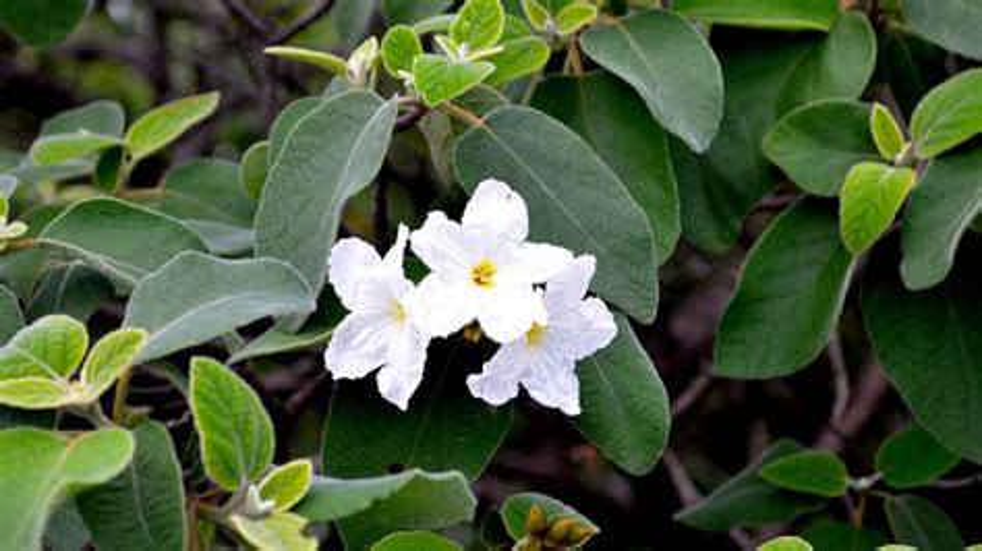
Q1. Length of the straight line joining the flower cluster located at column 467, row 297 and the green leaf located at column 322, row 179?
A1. 65 millimetres

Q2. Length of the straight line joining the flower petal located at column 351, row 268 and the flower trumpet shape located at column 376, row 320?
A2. 15 millimetres

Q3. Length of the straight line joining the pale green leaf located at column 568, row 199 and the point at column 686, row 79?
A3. 69 millimetres

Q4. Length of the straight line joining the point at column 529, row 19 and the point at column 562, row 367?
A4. 144 millimetres

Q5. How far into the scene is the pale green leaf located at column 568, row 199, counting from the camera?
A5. 648 millimetres

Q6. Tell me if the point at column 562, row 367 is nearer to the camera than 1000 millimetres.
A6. yes

